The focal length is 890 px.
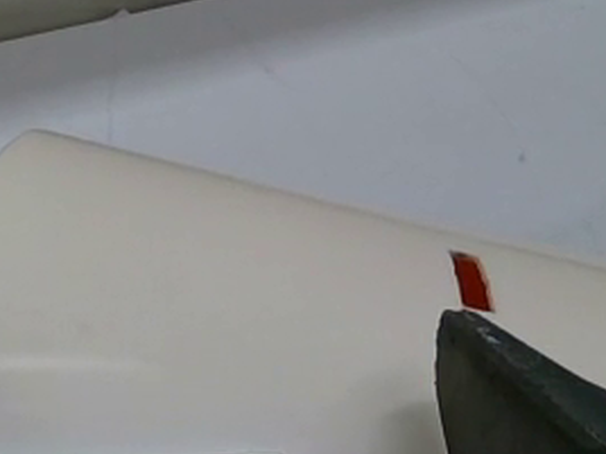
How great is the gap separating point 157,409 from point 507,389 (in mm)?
65

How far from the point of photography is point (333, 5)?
0.593m

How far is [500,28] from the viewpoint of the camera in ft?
2.038

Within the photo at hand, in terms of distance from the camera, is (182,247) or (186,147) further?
(186,147)

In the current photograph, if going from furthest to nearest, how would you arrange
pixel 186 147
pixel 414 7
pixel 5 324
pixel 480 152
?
pixel 414 7, pixel 480 152, pixel 186 147, pixel 5 324

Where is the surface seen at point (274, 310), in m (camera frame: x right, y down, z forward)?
(-0.006, 0.016, 0.170)

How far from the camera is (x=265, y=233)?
0.606ft

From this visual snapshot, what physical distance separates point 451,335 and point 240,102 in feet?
1.312

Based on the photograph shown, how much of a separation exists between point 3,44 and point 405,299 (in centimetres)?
40.0

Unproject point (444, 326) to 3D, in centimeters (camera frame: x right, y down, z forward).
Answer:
(2.3, 1.7, 15.2)

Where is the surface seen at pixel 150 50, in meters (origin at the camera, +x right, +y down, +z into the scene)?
(-0.093, -0.107, 0.533)

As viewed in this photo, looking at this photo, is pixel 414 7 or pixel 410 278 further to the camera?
pixel 414 7

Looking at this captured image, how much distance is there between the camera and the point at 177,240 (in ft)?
0.573

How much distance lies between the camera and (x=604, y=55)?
63.3 cm

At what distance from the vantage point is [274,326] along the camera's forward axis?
0.550ft

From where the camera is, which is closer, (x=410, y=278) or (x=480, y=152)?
(x=410, y=278)

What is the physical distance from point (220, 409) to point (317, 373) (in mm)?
20

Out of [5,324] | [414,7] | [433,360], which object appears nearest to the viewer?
[5,324]

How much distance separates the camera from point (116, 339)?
15.8cm

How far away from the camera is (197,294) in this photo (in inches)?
6.56

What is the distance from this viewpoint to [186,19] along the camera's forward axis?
554 millimetres

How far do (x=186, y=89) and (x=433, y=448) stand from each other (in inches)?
15.43

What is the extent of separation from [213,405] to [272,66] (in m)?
0.415
